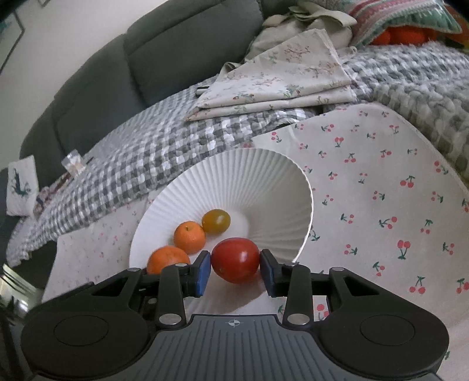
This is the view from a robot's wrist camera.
With the white ribbed plate seen at 263,175 as the goal, is the required motion of the cherry-print cloth seen at 381,190 to the left or to the right in the image?

left

Toward the red tomato seen at 236,259, does the white ribbed plate seen at 263,175 need to move up or down in the image?

down

would the red tomato seen at 236,259 travel farther from the camera or closer to it on its way to the yellow-green tomato seen at 216,220?

farther

Considering only the image's vertical axis, to reach the red tomato seen at 236,259, which way does the cherry-print cloth seen at 381,190 need to move?

down

The location of the yellow-green tomato seen at 216,220: how do I move the white ribbed plate seen at 263,175 there, using the camera's left/right, up/down and forward/back? Answer in millimetres.

54 left, 50 down and 10 back

